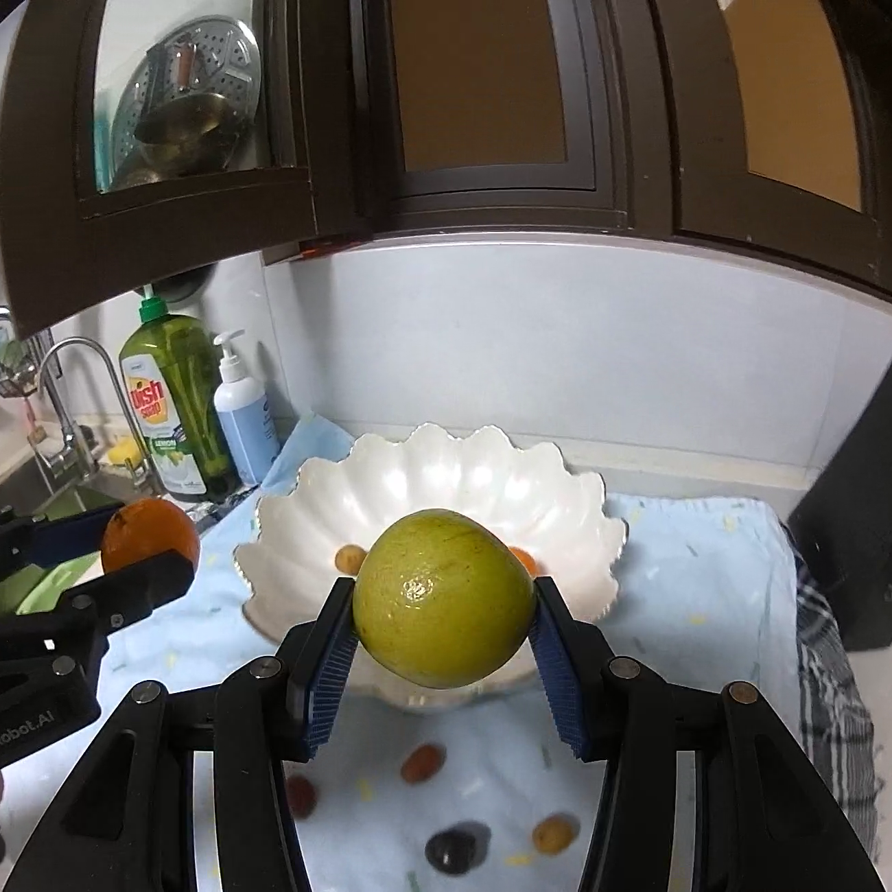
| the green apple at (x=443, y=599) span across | 44mm |
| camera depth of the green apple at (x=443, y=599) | 90mm |
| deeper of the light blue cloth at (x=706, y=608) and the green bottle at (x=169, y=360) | the green bottle |
